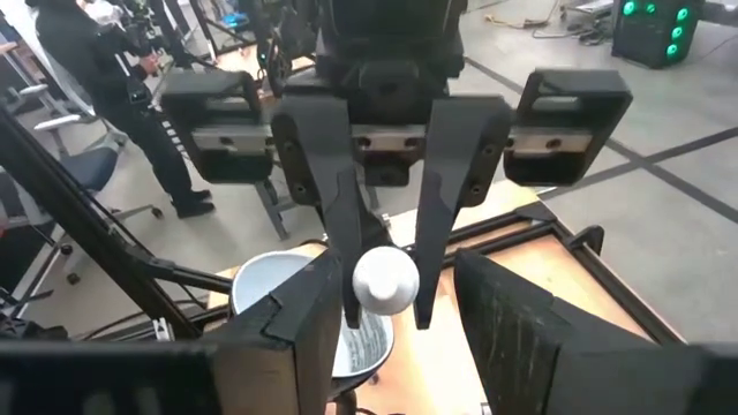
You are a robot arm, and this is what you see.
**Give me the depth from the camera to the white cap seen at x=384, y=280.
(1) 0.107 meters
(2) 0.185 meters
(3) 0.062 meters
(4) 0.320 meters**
(1)

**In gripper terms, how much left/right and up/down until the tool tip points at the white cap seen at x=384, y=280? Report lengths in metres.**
Left: 0.005 meters; down: 0.002 meters.

